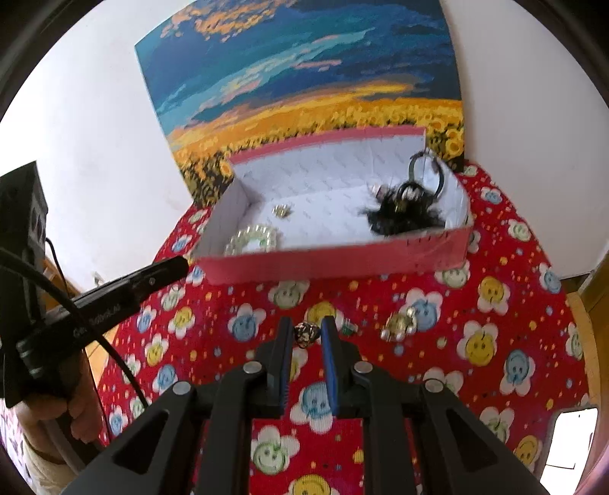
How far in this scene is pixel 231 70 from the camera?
9.51 inches

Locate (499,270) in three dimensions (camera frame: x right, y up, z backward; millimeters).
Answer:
(187, -6, -168)

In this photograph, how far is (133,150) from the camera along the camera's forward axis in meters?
0.39

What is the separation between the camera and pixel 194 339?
0.22 metres

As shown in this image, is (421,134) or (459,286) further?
(421,134)

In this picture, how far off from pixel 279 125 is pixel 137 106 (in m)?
0.34

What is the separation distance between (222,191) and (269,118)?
0.527ft

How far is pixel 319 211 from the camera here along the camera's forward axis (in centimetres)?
29.4

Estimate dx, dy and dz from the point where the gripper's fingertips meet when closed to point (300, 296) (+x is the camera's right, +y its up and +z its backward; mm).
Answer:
(-5, 6, -89)

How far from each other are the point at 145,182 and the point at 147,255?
315 mm

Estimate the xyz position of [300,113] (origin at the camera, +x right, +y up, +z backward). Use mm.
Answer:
(-8, 214, -282)

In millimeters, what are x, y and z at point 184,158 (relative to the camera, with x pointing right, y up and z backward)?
(-222, 191, -353)

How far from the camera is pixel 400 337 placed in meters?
0.16

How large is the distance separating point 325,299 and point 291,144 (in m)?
0.20

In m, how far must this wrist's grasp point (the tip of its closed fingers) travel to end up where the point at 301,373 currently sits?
0.06

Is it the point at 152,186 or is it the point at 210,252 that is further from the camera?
the point at 152,186

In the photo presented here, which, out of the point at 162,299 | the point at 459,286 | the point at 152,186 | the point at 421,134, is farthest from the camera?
the point at 152,186

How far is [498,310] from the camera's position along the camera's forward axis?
146mm

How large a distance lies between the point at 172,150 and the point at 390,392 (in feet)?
1.52

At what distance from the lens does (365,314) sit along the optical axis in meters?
0.19

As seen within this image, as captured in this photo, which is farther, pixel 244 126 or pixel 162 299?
pixel 244 126

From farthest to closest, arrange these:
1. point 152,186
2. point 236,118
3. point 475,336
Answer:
point 152,186 → point 236,118 → point 475,336

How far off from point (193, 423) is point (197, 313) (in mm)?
204

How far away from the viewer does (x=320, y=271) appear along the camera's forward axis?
0.689 ft

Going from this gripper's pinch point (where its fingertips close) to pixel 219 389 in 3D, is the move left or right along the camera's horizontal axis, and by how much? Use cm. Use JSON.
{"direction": "left", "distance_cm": 2.8}

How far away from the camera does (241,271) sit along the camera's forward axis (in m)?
0.23

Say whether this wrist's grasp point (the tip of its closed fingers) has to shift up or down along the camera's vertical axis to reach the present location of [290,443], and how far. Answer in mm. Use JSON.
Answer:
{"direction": "down", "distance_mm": 90}
